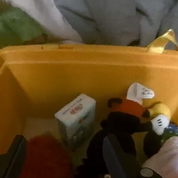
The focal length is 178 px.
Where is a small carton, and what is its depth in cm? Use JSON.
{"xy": [76, 120], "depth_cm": 21.0}
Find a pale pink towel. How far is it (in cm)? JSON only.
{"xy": [174, 160], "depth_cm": 13.7}
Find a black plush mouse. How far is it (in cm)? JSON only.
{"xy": [119, 124], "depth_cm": 20.9}
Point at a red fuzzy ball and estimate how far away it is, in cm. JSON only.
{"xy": [46, 160], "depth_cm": 19.9}
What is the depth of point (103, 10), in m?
0.242
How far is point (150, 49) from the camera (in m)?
0.196
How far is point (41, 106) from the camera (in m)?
0.276
